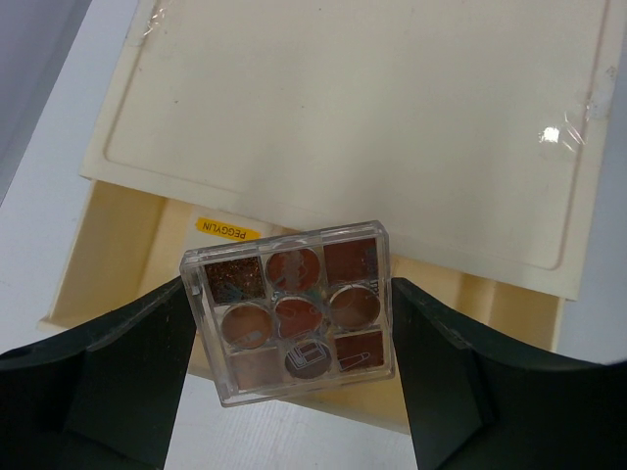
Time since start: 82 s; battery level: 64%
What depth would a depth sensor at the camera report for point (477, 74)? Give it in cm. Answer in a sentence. As far as I can tell, point (477, 74) is 17.0 cm from the camera.
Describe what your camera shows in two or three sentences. Two black gripper fingers hold a clear-cased palette with a grid of brown and reddish shades. Behind it is a cream-coloured box with its lid partly covering the opening, resting on a pale surface. A small yellow-orange label is visible inside the box, and there are pieces of clear tape on the lid.
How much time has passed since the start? 82 seconds
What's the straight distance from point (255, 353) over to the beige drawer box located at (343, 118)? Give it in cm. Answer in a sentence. The direct distance between point (255, 353) and the beige drawer box located at (343, 118) works out to 10.7 cm.
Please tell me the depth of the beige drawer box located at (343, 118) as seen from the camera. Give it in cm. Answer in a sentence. The estimated depth of the beige drawer box located at (343, 118) from the camera is 17.1 cm.
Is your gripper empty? No, it is holding a clear-cased palette of brown and reddish shades.
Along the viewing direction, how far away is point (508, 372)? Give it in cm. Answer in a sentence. The distance between the lens and point (508, 372) is 6.0 cm.
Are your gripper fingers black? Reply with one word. Yes
